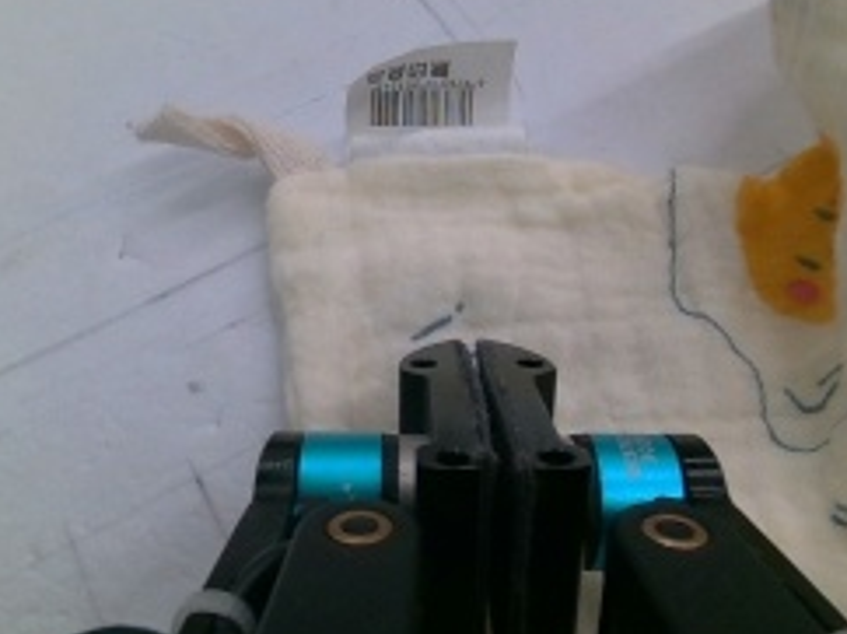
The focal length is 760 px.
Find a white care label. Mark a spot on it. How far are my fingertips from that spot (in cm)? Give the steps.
Where the fingertips would meet: at (460, 421), depth: about 11.4 cm
White care label: at (442, 85), depth: about 13.7 cm
Forward = object depth - fingertip depth = 13.7 - 11.4 = 2.3 cm
Right of the fingertips: about -0.1 cm
Down from the fingertips: about -5.9 cm
Total distance = sqrt(forward^2 + right^2 + down^2) = sqrt(2.3^2 + (-0.1)^2 + (-5.9)^2) = 6.3 cm
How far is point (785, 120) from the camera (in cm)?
14.3
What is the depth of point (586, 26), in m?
0.156
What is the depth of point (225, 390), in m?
0.119
